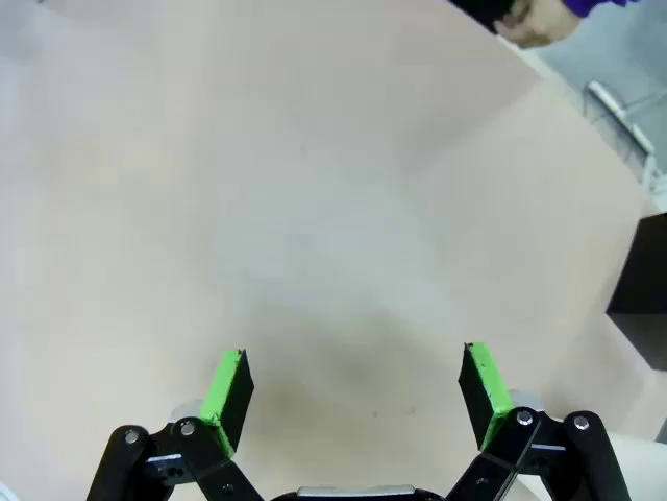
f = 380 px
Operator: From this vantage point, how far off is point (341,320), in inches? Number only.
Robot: 9.8
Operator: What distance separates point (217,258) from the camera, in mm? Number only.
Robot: 243
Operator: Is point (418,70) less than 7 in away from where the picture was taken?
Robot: No
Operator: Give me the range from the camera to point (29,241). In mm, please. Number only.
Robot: 226
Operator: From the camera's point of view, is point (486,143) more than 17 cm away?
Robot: Yes
